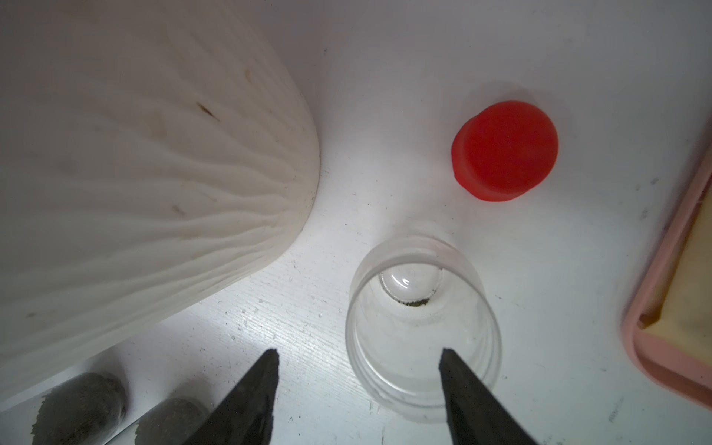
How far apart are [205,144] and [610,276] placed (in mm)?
287

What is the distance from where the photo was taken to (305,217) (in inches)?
9.08

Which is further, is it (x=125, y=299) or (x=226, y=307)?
(x=226, y=307)

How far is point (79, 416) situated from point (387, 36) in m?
0.441

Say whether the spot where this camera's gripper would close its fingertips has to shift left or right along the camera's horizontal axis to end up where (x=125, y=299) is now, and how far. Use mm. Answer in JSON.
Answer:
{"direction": "left", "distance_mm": 80}

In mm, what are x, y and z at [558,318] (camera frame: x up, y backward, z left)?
(-76, -206, -166)

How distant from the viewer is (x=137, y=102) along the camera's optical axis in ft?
0.211

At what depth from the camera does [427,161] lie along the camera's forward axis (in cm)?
22.2

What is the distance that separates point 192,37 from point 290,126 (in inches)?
3.37

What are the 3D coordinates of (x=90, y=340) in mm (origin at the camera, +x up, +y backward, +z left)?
(-39, -87, 93)

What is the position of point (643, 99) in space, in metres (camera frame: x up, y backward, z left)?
(0.087, -0.194, -0.223)

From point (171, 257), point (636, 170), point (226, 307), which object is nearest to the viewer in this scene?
point (171, 257)

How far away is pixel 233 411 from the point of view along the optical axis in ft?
0.228

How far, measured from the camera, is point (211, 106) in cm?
9.0

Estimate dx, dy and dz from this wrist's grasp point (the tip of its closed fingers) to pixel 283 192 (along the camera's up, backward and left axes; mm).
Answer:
(67, -68, 49)

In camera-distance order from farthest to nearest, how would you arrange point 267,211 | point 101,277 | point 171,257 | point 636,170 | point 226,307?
1. point 226,307
2. point 636,170
3. point 267,211
4. point 171,257
5. point 101,277

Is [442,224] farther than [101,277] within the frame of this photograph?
Yes

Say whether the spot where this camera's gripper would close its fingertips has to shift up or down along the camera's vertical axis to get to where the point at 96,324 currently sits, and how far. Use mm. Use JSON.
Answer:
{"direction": "up", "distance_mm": 18}

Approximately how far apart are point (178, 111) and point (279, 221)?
0.104m

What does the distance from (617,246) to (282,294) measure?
0.948 feet

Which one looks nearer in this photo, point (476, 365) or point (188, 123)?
point (188, 123)

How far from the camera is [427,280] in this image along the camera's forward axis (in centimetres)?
22.3

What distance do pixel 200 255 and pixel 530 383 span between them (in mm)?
263

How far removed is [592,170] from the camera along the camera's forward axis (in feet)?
0.657

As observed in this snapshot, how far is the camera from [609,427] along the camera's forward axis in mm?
201

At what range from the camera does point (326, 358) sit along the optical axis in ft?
0.788

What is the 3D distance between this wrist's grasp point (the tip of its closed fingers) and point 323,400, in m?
0.187
